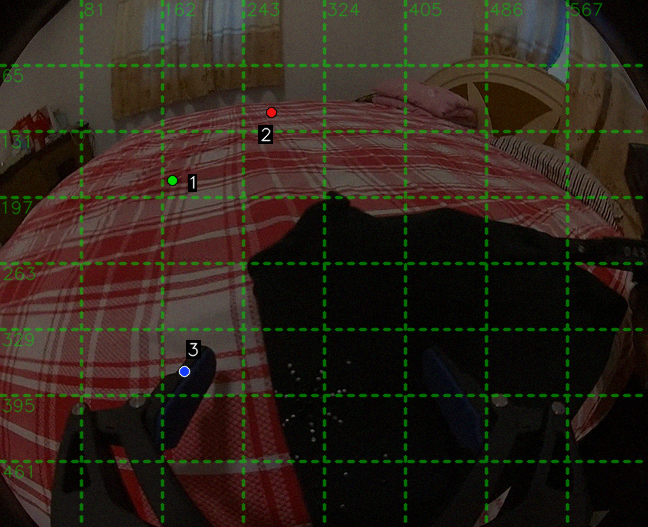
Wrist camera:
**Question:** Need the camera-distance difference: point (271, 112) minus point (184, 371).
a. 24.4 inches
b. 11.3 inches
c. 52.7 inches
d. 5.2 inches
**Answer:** a

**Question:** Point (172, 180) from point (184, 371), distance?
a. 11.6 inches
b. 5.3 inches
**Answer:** a

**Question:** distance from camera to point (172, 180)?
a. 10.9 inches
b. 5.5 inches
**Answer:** a

